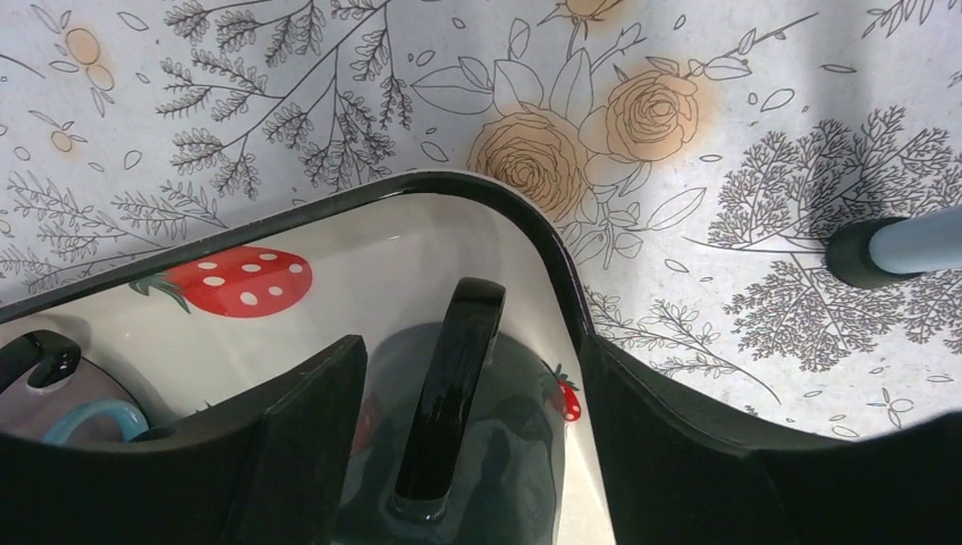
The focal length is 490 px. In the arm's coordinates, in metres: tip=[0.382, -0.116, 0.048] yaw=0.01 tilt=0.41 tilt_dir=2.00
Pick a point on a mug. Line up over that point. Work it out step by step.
Mug: at (68, 405)
Where the gripper would land: (476, 339)
Gap right in the picture: about -0.191 m
Gap up in the picture: about -0.070 m
Picture right, in the arm's axes = (cos(yaw), sin(yaw)) = (cos(0.01), sin(0.01)) = (1.000, 0.010)
Picture up, in the arm's axes = (-sin(yaw), cos(yaw)) = (-0.010, 1.000)
Move = gap right * picture right + gap up * picture up = -0.191 * (1.000, 0.010) + (-0.070) * (-0.010, 1.000) = (-0.190, -0.072) m
Goal = tip + move = (0.382, -0.116) + (-0.190, -0.072) = (0.192, -0.188) m
Distance to move = sqrt((-0.190)^2 + (-0.072)^2) = 0.203 m
Lined up already (within 0.02 m)? 0.203 >= 0.02, so no
